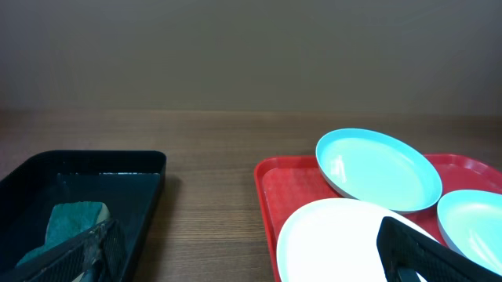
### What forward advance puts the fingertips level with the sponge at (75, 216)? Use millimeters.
Approximately 138 millimeters

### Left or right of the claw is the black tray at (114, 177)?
Left

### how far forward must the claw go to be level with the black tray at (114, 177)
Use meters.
Approximately 0.24 meters

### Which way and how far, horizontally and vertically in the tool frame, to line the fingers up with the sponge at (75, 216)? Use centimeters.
Left by 19 centimeters, down by 12 centimeters

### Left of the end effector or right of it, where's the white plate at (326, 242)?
Right

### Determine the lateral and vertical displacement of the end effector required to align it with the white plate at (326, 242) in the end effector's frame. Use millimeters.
Right by 88 millimeters, down by 162 millimeters

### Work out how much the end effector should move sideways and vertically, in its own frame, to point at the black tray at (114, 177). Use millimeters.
Left by 203 millimeters, down by 139 millimeters

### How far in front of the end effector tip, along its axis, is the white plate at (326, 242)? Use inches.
Approximately 6 inches

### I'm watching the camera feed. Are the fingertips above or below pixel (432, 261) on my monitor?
Above

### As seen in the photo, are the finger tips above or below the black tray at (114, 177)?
Below

